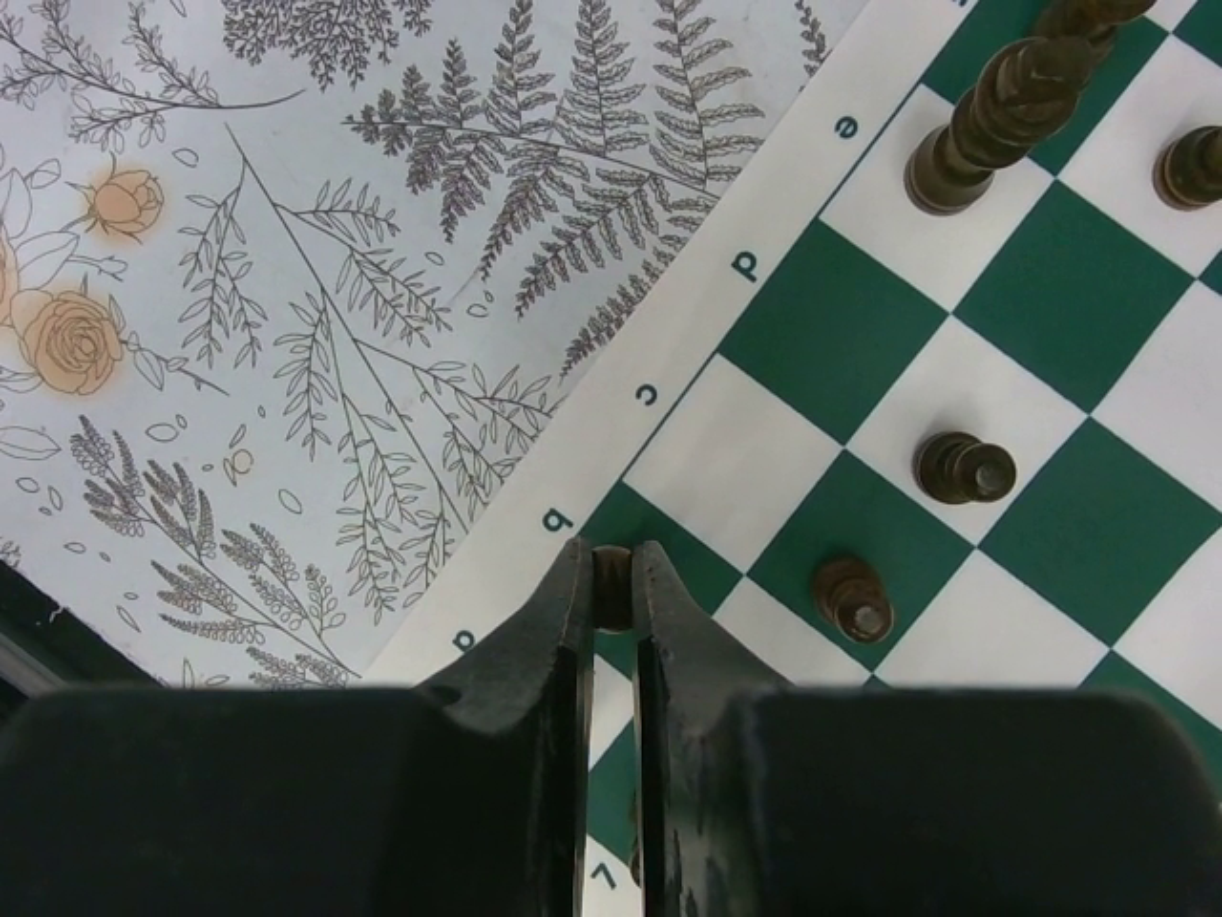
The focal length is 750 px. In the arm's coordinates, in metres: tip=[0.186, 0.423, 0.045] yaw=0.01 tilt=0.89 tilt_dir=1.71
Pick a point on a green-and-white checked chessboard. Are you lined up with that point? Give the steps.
Green-and-white checked chessboard: at (745, 430)
Going straight down, the gripper lands at: (609, 564)
Error right in the image ≈ 0.027 m
Error up in the image ≈ 0.028 m
Image right, in the arm's axes = (cos(yaw), sin(yaw)) = (cos(0.01), sin(0.01)) = (1.000, 0.010)
Image up, in the arm's axes = (-sin(yaw), cos(yaw)) = (-0.010, 1.000)
Move = error right * image right + error up * image up = 0.027 * (1.000, 0.010) + 0.028 * (-0.010, 1.000) = (0.027, 0.028) m
Target = tip + move = (0.186, 0.423) + (0.027, 0.028) = (0.213, 0.451) m
Length of the move = sqrt(0.027^2 + 0.028^2) = 0.039 m
Lined up (within 0.02 m)? 0.039 >= 0.02, so no
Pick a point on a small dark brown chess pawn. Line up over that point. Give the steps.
Small dark brown chess pawn: at (846, 587)
Going straight down, the gripper lands at: (609, 564)
Error right in the image ≈ 0.047 m
Error up in the image ≈ -0.005 m
Image right, in the arm's axes = (cos(yaw), sin(yaw)) = (cos(0.01), sin(0.01)) = (1.000, 0.010)
Image up, in the arm's axes = (-sin(yaw), cos(yaw)) = (-0.010, 1.000)
Move = error right * image right + error up * image up = 0.047 * (1.000, 0.010) + (-0.005) * (-0.010, 1.000) = (0.047, -0.005) m
Target = tip + move = (0.186, 0.423) + (0.047, -0.005) = (0.233, 0.418) m
Length of the move = sqrt(0.047^2 + (-0.005)^2) = 0.047 m
Already lined up (within 0.02 m)? 0.047 >= 0.02, so no
